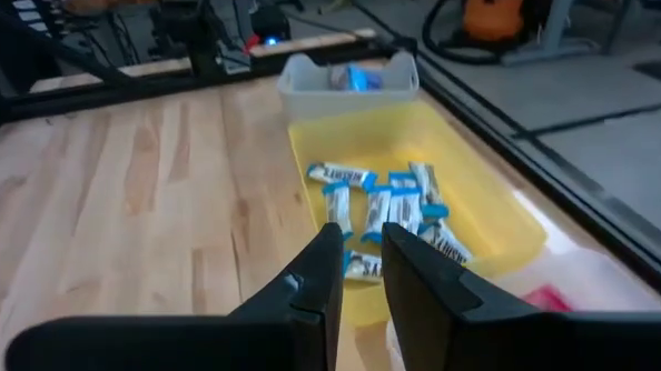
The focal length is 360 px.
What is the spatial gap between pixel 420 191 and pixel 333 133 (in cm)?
13.4

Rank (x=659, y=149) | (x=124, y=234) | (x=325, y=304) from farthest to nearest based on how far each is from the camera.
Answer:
1. (x=659, y=149)
2. (x=124, y=234)
3. (x=325, y=304)

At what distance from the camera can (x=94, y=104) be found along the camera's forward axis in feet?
2.23

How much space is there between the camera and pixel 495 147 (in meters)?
0.48

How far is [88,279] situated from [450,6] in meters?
3.85

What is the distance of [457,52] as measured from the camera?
285.0 cm

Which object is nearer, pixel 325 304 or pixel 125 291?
pixel 325 304

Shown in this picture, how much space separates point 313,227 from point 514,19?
9.625ft

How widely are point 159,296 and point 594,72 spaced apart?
3.02 metres

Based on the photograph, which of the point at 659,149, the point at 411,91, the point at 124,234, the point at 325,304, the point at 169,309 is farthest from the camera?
the point at 659,149

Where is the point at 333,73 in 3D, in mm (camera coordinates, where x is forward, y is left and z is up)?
(596, -5, 184)

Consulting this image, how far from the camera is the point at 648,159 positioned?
5.694 ft

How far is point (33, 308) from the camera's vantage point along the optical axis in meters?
0.35

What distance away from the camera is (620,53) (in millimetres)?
2644

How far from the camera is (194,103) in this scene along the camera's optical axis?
0.67 m

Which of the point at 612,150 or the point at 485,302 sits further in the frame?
the point at 612,150

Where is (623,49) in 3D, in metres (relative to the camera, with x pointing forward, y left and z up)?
(2.689, -2.225, 1.033)

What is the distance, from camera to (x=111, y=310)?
1.135ft

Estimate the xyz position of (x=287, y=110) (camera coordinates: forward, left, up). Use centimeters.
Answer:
(50.2, 5.9, 10.4)

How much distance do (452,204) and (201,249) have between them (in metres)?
0.28

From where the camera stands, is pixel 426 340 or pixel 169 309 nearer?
pixel 426 340

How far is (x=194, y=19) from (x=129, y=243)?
40.7 cm

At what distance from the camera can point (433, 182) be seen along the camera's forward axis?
425mm
